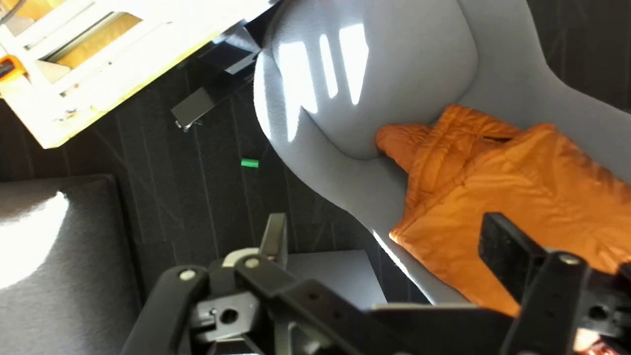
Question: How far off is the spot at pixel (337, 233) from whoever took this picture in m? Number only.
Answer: 1.348

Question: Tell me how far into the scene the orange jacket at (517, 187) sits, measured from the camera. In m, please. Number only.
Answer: 0.620

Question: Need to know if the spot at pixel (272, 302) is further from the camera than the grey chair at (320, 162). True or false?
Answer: False

